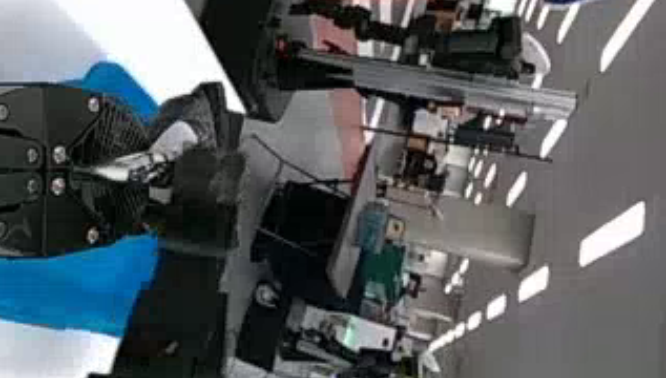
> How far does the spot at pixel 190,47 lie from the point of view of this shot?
2.0 ft
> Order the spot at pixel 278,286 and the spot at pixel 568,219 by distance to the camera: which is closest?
The spot at pixel 278,286
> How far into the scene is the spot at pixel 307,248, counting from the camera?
9.7 ft
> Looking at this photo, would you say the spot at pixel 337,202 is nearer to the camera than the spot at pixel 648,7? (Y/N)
Y
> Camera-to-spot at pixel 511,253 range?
22.8 ft
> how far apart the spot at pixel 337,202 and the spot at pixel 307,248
1.2 ft
